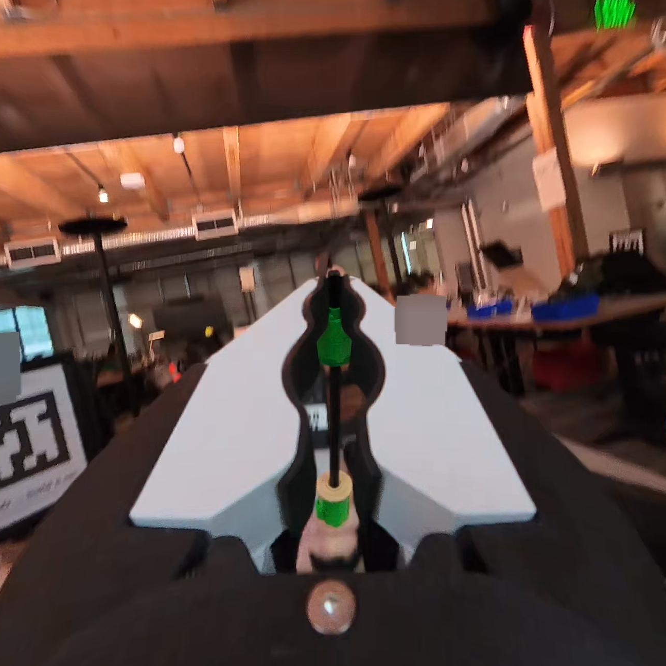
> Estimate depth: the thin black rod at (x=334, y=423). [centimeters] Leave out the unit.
17.2
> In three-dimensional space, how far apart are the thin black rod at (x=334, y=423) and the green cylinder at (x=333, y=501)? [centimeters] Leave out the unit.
3.6
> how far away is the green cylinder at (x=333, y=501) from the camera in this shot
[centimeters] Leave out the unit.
18.1
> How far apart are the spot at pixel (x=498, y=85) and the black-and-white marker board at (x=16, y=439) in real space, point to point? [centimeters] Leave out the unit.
370.9
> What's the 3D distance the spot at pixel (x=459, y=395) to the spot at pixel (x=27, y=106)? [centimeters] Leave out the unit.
349.0
